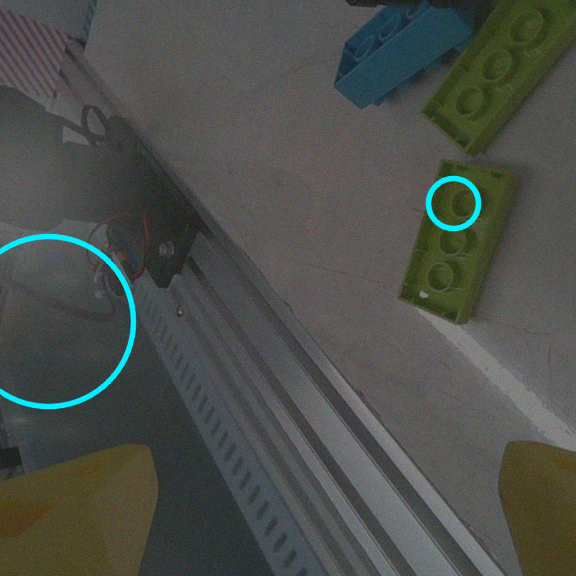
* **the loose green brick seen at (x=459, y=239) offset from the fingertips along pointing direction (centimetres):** 12.1
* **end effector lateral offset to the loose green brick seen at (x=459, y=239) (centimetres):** right 5.7
